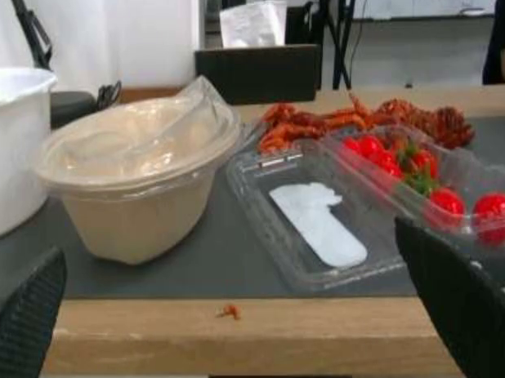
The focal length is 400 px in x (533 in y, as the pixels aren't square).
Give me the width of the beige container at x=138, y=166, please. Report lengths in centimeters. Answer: Roughly 15.3 cm.
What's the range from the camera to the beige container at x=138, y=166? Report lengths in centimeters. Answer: Maybe 25.6 cm.
